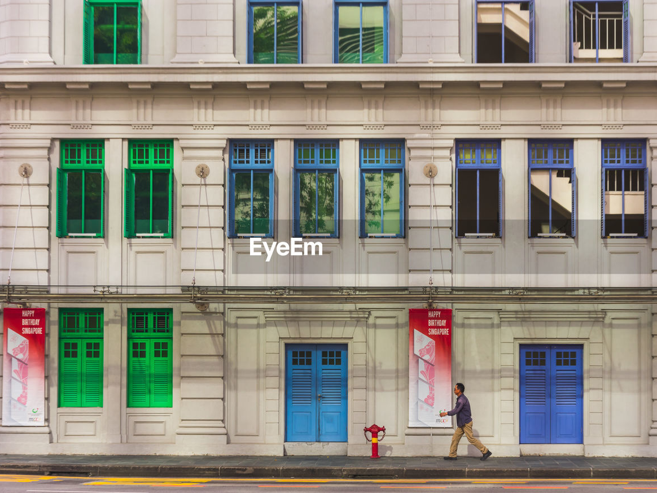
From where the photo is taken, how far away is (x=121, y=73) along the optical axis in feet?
64.1

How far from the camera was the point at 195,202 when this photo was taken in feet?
64.9

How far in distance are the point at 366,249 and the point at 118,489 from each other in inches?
326

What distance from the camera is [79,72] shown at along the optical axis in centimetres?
1959

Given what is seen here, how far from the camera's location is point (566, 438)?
1917 centimetres

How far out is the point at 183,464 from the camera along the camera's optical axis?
17963 mm

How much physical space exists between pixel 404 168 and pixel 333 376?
18.9 ft

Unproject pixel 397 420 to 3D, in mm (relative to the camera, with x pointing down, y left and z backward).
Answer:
(4488, -1765, -19303)

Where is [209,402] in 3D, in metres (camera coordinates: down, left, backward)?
(4.04, 3.07, -19.44)

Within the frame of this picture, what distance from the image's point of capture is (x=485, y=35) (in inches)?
782

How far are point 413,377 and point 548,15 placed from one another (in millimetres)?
10132

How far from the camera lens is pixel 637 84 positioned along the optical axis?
19236 mm

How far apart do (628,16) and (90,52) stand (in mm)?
14337

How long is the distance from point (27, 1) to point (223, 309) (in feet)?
31.8

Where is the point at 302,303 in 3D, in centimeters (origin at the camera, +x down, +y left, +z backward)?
(147, 68, -1939)

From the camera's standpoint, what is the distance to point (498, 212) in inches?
769

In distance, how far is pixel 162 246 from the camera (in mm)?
19853

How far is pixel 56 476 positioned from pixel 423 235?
10.6m
